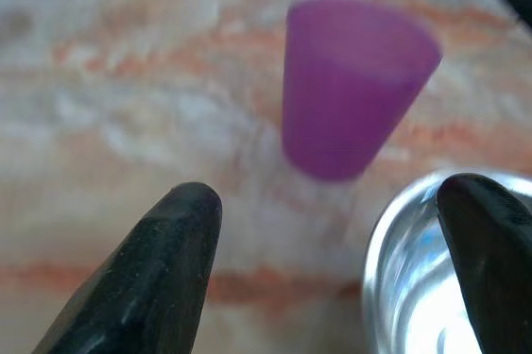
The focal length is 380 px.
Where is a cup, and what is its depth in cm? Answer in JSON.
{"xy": [334, 110], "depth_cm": 16.7}
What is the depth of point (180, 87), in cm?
25.0
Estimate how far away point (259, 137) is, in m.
0.232
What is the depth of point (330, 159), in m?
0.192
